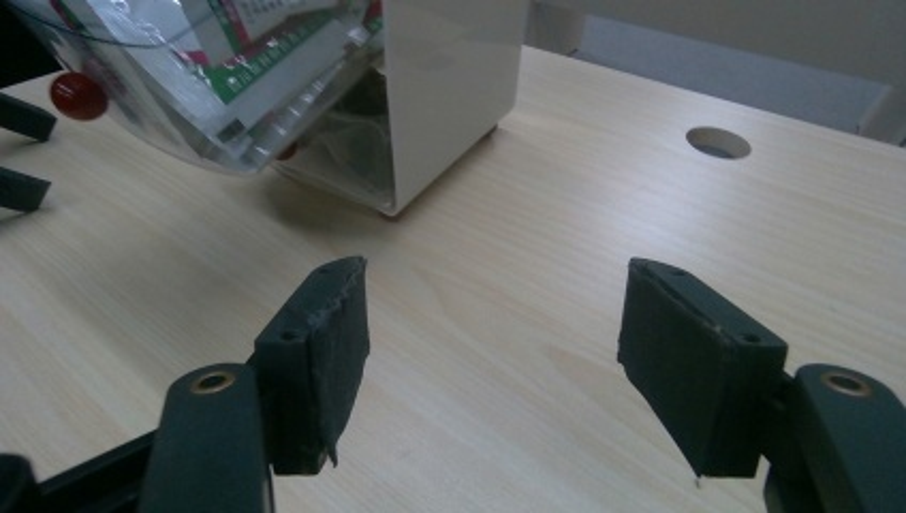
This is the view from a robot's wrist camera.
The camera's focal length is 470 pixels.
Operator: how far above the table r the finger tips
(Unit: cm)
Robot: 11.2 centimeters
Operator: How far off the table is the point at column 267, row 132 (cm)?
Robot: 10.1 centimeters
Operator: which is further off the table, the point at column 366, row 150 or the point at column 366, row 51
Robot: The point at column 366, row 51
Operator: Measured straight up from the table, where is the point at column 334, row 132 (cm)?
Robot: 6.7 centimeters
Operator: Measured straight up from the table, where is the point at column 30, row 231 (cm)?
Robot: 0.0 centimeters
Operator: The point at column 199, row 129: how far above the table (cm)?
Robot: 10.9 centimeters
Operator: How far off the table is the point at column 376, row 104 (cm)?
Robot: 8.7 centimeters
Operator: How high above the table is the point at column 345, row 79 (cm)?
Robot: 10.6 centimeters
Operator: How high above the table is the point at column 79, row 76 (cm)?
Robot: 11.9 centimeters
